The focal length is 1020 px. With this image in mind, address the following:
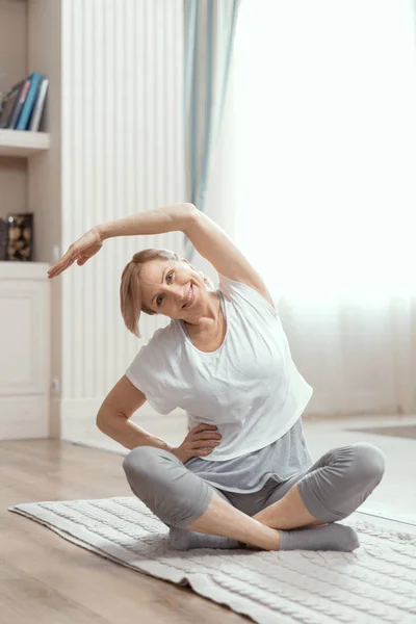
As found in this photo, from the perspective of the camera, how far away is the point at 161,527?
228 cm

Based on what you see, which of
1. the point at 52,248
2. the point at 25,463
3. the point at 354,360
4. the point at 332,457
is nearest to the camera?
the point at 332,457

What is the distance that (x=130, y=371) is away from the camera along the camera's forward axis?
2078mm

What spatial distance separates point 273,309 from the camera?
2.14 metres

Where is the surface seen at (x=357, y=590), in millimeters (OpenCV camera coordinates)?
(245, 457, 1683)

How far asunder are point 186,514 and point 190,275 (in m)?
0.46

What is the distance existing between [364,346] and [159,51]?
6.08ft

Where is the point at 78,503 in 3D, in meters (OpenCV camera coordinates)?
(-0.33, 0.49, 2.62)

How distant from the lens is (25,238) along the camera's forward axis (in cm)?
445

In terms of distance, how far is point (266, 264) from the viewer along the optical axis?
16.2ft

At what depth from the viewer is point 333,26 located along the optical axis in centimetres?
518

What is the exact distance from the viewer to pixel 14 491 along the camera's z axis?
9.51ft

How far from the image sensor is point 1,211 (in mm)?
4660

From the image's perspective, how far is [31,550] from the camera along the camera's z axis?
2.10 metres

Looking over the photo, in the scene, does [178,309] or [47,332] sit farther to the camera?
[47,332]

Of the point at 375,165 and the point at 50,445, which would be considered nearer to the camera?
the point at 50,445

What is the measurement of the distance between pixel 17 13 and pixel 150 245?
1.29 meters

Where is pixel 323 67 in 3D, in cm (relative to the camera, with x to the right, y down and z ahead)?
(58, -123, 513)

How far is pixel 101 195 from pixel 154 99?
497mm

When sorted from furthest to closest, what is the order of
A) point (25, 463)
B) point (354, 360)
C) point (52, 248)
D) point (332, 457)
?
point (354, 360)
point (52, 248)
point (25, 463)
point (332, 457)

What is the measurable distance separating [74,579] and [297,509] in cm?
43

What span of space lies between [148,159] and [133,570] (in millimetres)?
2764
